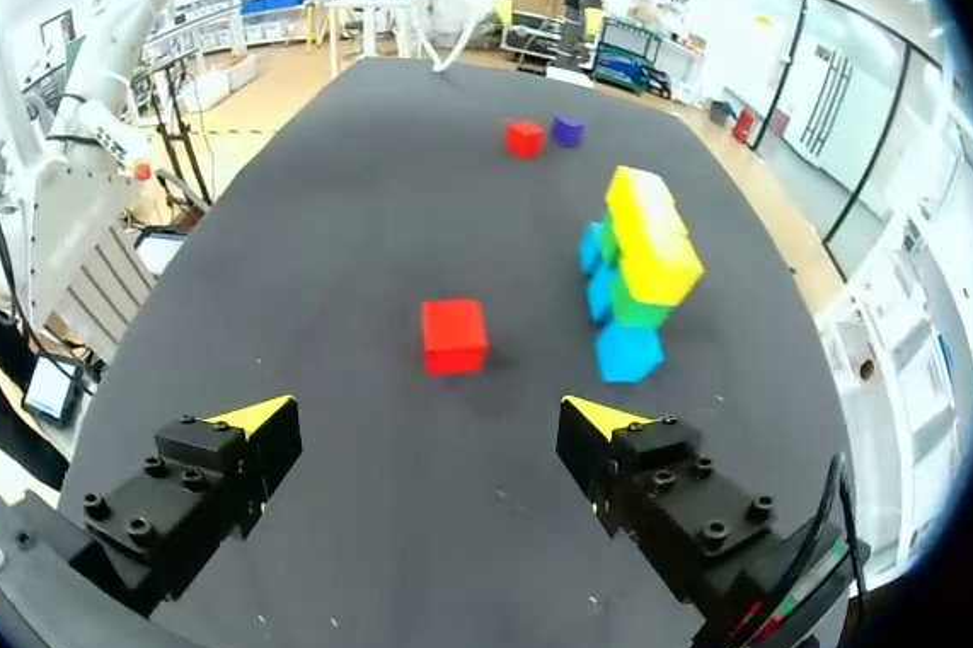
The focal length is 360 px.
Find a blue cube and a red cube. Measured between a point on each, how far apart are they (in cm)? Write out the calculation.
Blue cube: at (629, 352), depth ~ 18.5 cm
Red cube: at (455, 340), depth ~ 18.3 cm
Gap across the image ~ 10.2 cm
Depth gap = 18.5 - 18.3 = 0.2 cm
Total distance = sqrt(gap across the image**2 + depth gap**2) = sqrt(10.2**2 + 0.2**2) = 10.2 cm
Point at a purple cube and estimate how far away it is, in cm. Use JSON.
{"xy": [569, 130], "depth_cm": 38.9}
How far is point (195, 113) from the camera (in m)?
2.269
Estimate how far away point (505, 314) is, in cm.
23.0
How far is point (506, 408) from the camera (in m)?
0.188
